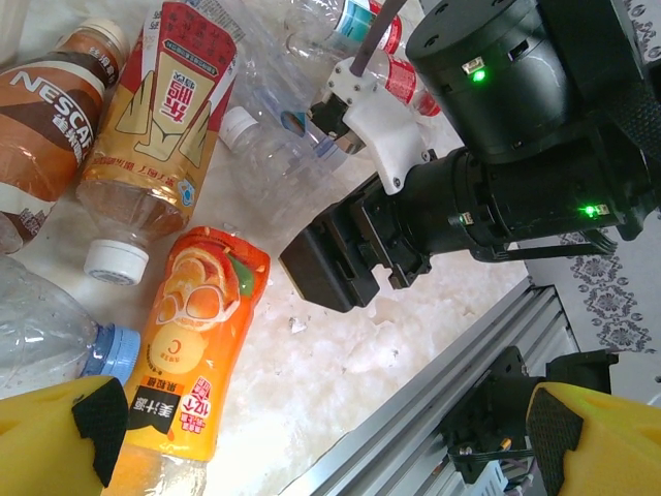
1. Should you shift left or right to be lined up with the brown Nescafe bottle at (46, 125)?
left
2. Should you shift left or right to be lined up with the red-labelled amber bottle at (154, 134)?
left
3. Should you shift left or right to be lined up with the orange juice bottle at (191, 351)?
left
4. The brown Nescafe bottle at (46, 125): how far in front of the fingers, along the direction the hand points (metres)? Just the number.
0.135
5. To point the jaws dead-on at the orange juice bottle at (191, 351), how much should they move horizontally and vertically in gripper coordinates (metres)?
left 0.071; down 0.069
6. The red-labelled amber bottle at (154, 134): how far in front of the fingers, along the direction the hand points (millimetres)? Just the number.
163
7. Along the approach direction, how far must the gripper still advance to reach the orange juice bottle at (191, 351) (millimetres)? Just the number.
99
